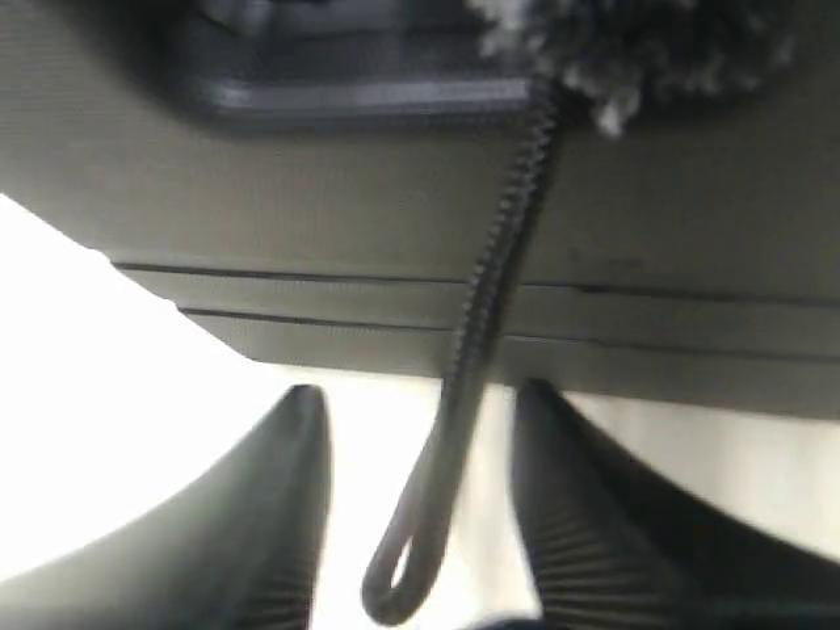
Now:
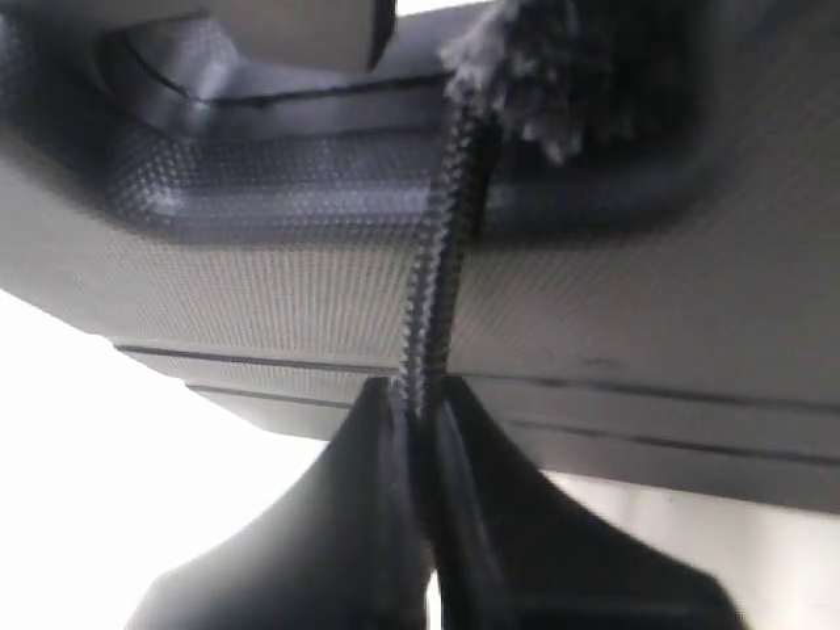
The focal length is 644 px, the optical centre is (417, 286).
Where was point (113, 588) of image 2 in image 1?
[79, 492]
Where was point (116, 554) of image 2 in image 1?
[81, 460]
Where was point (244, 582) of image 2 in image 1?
on the gripper
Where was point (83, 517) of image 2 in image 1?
[43, 425]
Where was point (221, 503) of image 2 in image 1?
[196, 409]
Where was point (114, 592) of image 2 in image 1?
[81, 496]
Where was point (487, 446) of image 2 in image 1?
on the gripper
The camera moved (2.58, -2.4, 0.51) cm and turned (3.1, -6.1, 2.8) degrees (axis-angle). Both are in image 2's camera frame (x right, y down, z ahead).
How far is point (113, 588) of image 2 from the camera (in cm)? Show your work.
In image 1: (79, 492)
Lens distortion: small
Without the rotation = (79, 492) rotated by (-3.1, 6.1, -2.8) degrees = (167, 535)
Parallax in x = 167 − 113 = 54 px
Pixels from centre = 167 − 417 = -250 px
Depth = (focal length × move right − pixels from centre × move ahead) ÷ parallax = (644 × 2.58 − (-250) × 0.51) ÷ 54 = (1661.52 − (-127.5)) ÷ 54 = 1789.02 ÷ 54 = 33.1 cm
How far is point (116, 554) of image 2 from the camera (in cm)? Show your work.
In image 1: (81, 460)
Lens distortion: small
Without the rotation = (81, 460) rotated by (-3.1, 6.1, -2.8) degrees = (169, 503)
Parallax in x = 169 − 116 = 53 px
Pixels from centre = 169 − 417 = -248 px
Depth = (focal length × move right − pixels from centre × move ahead) ÷ parallax = (644 × 2.58 − (-248) × 0.51) ÷ 53 = (1661.52 − (-126.48)) ÷ 53 = 1788 ÷ 53 = 33.7 cm
